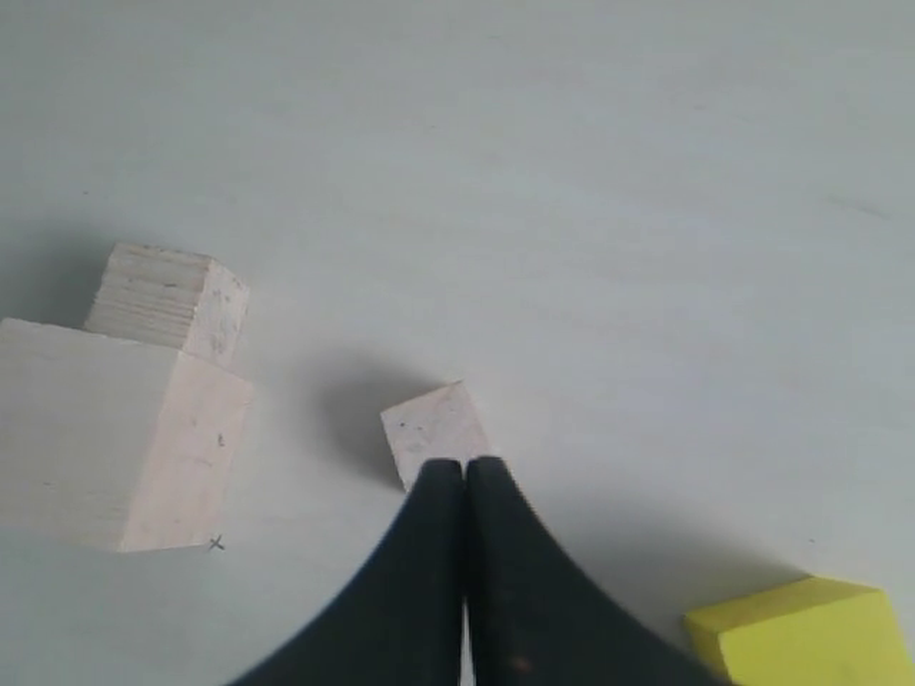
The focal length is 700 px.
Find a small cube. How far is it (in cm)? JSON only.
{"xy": [436, 425], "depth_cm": 30.1}
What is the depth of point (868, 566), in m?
0.307
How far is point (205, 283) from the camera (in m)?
0.323
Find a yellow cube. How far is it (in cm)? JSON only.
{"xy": [811, 632], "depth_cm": 24.9}
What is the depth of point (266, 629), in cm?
32.4
